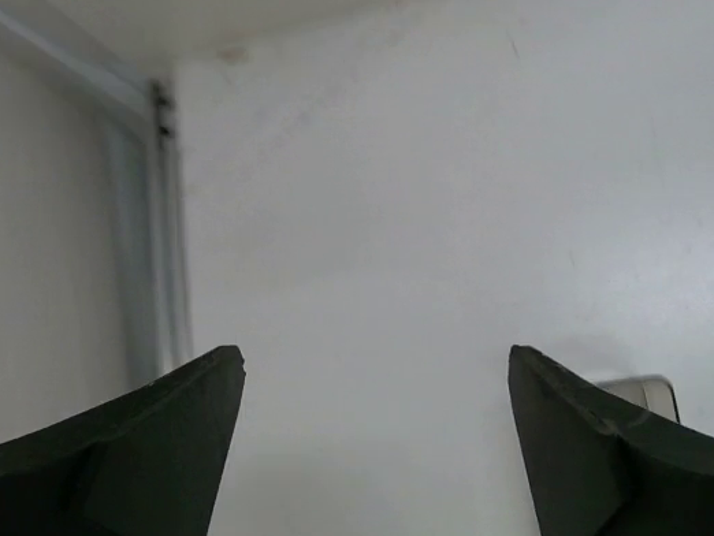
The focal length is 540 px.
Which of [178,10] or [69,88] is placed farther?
[69,88]

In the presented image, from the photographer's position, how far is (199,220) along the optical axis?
0.463 metres

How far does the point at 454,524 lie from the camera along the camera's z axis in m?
0.359

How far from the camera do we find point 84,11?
433mm

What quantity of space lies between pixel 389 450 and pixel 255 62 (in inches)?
13.50

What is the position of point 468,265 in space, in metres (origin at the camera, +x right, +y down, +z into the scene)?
(0.083, -0.001, 0.392)

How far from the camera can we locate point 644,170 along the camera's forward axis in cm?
37.1

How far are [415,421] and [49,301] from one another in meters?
0.302

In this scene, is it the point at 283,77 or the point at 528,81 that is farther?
the point at 283,77

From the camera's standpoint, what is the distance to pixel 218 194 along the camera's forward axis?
1.518 feet

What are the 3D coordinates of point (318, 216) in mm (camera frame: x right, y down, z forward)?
(-30, -40, 433)

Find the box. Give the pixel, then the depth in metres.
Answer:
(646, 393), 0.341 metres

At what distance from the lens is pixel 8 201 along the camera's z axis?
1.385ft

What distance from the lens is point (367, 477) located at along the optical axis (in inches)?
15.05

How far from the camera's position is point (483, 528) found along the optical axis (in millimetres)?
354

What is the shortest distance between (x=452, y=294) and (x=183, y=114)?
28.7cm

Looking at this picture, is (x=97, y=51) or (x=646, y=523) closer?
(x=646, y=523)

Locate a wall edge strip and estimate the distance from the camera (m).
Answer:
(156, 235), 0.482 m

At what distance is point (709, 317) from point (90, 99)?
22.05 inches
